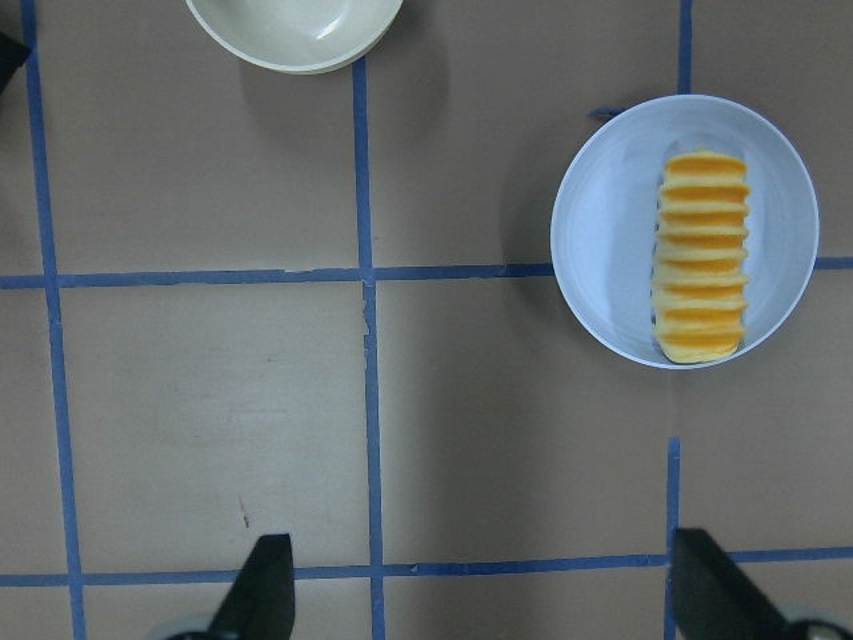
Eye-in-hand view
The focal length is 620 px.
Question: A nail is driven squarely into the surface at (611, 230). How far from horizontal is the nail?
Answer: 87 deg

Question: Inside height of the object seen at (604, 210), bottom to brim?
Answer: 2.6 centimeters

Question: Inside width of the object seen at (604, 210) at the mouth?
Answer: 19.0 centimeters

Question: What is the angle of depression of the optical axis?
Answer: 84 deg

